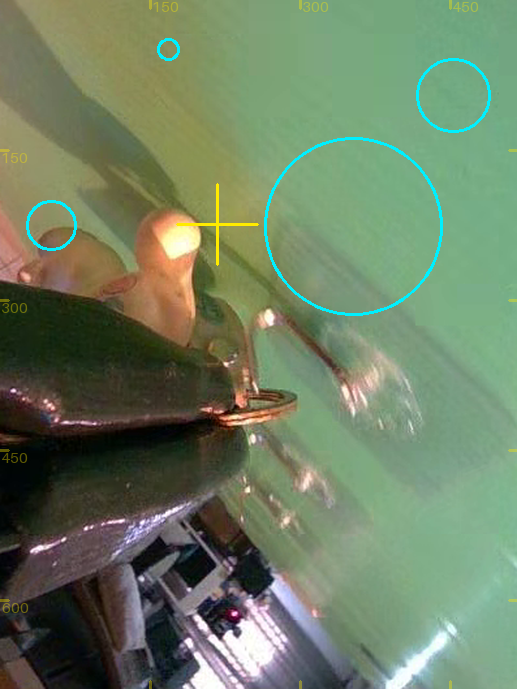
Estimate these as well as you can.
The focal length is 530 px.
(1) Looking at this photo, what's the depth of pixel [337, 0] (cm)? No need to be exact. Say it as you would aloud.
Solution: Seven centimetres
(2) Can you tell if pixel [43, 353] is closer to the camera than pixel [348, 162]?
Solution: Yes
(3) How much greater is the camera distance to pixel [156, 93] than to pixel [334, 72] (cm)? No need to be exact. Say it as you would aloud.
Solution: Four centimetres
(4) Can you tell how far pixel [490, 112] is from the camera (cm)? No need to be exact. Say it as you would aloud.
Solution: Six centimetres
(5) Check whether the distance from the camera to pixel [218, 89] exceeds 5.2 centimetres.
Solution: Yes
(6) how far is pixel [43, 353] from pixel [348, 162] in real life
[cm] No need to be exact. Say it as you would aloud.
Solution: Five centimetres
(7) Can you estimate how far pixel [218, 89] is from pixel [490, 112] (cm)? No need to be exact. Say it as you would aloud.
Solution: Five centimetres
